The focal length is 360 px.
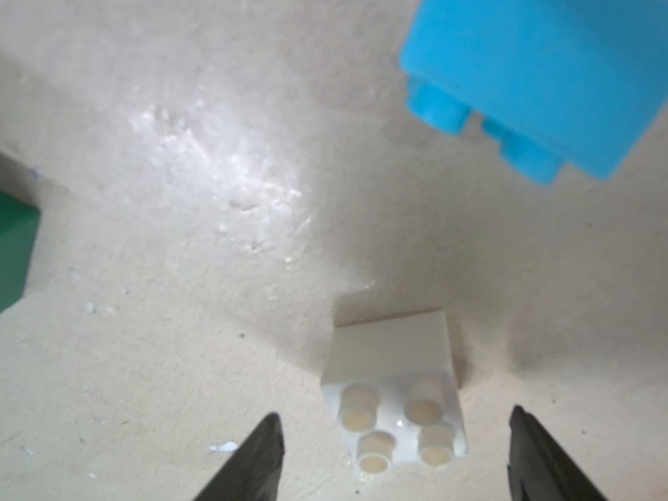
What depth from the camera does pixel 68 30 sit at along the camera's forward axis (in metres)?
0.080

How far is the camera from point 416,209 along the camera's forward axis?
0.083 metres

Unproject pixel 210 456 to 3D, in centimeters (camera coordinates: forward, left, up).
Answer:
(14.3, 4.3, -6.9)

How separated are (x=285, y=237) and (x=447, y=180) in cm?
4.2

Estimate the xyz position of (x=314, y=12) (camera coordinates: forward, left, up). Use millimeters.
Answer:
(69, 3, 42)

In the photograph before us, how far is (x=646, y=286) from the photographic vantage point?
82 millimetres

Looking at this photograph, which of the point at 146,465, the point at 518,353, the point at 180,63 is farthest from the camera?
the point at 146,465

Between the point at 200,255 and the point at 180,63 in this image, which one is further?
the point at 200,255

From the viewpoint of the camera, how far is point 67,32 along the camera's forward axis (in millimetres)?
80

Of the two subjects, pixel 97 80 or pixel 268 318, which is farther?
pixel 268 318

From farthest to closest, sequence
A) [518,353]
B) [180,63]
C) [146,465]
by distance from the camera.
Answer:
[146,465]
[518,353]
[180,63]

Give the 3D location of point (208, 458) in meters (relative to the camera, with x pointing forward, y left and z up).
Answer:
(0.144, 0.043, -0.070)

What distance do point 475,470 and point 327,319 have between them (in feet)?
0.269

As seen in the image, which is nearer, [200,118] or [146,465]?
[200,118]

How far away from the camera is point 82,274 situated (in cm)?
10.9

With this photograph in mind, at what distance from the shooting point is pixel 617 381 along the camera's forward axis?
98mm

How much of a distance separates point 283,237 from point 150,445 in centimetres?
9.9

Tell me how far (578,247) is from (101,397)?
0.151 metres

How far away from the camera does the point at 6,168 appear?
0.097 metres

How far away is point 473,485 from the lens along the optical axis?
132 mm

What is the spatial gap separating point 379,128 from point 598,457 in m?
0.131

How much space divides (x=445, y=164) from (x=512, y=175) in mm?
16

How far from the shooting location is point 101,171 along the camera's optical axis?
0.307 feet
